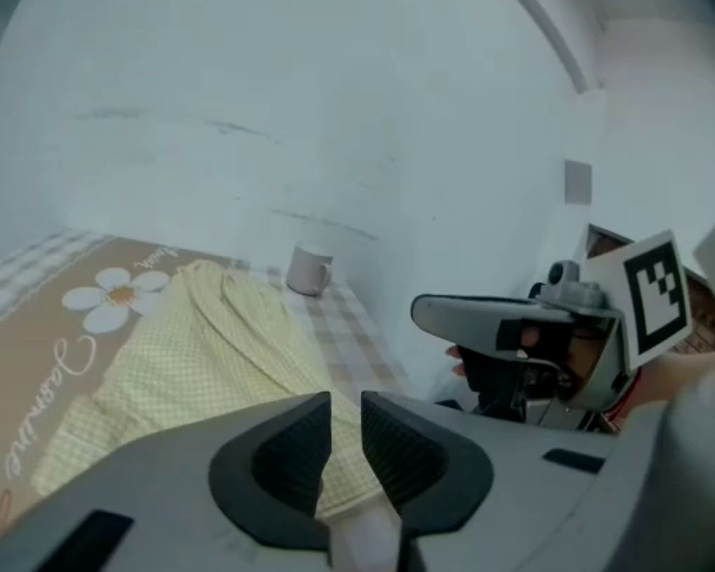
Q1. Nearer to camera: the spot at pixel <171, 144>, or the spot at pixel <347, 459>? Answer in a sentence.
A1. The spot at pixel <347, 459> is in front.

Q2. Depth-wise, which is further back, the spot at pixel <377, 432> or the spot at pixel <378, 160>? Answer in a sentence.
A2. The spot at pixel <378, 160> is further.

Q3. From the camera, how far is the spot at pixel <266, 439>? Report lengths in mm. Tell me briefly.
A3. Close to 58mm.

Q4. Say the depth of the spot at pixel <291, 125>. Report lengths in mm. Tell me briefly.
A4. About 376mm from the camera.

